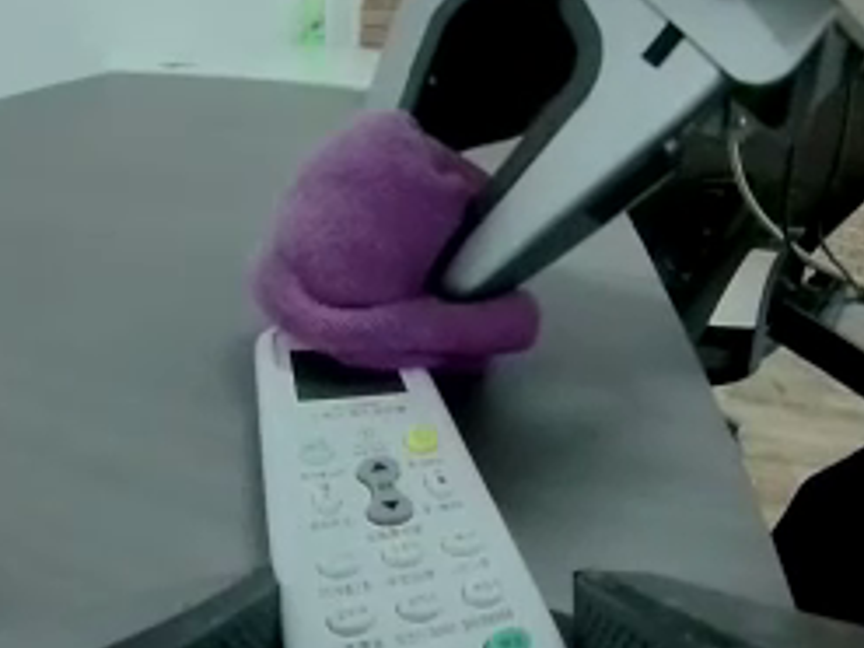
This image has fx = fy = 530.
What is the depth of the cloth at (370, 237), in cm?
14.1
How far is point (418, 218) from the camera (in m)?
0.132
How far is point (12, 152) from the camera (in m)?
0.373
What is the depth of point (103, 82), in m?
0.702
